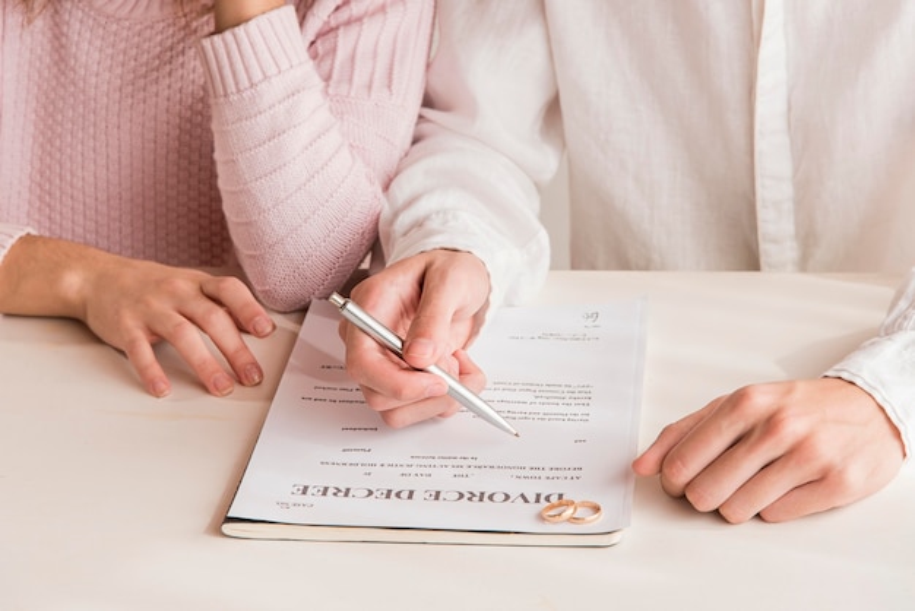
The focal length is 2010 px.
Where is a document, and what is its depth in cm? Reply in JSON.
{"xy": [462, 449], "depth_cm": 107.4}
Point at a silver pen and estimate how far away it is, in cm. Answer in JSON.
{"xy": [436, 370], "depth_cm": 107.7}
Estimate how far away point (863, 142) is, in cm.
136.2
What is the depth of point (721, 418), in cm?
102.2
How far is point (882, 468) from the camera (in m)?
1.02
